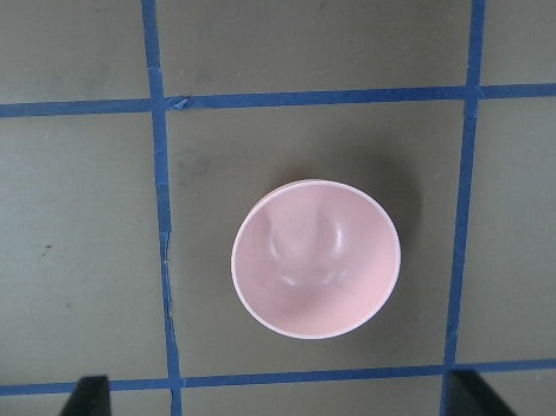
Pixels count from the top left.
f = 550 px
Would the gripper have to move left or right to meet the bowl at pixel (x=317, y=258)? Tell me briefly.
Should be right.
How far forward of the tool tip is the bowl, along the tool axis (centimeters)? Tell me briefly.
About 27.7 centimeters.
